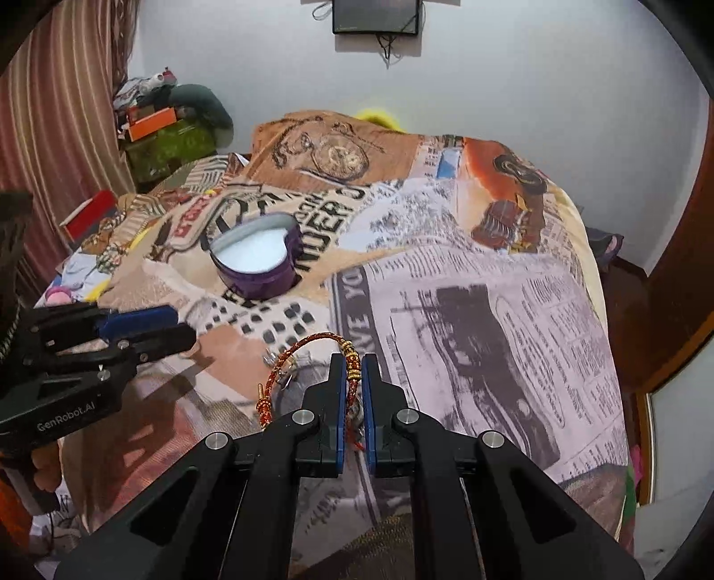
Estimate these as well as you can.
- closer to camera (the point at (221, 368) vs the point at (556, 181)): the point at (221, 368)
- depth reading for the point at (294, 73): 109.0 centimeters
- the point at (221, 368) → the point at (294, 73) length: 154.3 centimeters
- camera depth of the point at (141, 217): 69.5 centimeters
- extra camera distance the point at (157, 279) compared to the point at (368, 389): 16.6 centimeters
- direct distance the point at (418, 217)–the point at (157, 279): 32.5 centimeters
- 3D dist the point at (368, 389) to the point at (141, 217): 95.9 centimeters
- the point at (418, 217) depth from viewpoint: 33.0 centimeters
